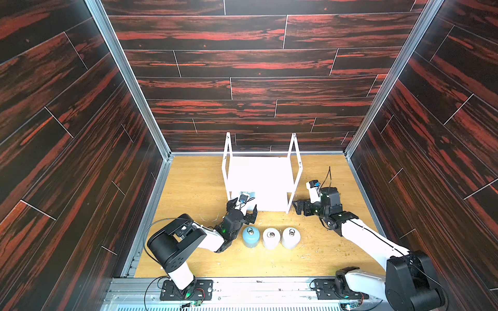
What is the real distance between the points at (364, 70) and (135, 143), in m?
1.125
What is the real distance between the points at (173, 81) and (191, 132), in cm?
31.1
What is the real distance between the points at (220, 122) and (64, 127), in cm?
65.0
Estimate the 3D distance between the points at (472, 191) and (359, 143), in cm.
64.2
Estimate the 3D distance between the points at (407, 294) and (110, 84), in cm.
113.7
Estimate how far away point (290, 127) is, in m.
1.098
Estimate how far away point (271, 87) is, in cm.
90.3
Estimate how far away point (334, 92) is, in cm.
93.7
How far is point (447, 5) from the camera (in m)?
0.659
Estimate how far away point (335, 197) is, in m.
0.669
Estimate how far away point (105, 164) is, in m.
0.741
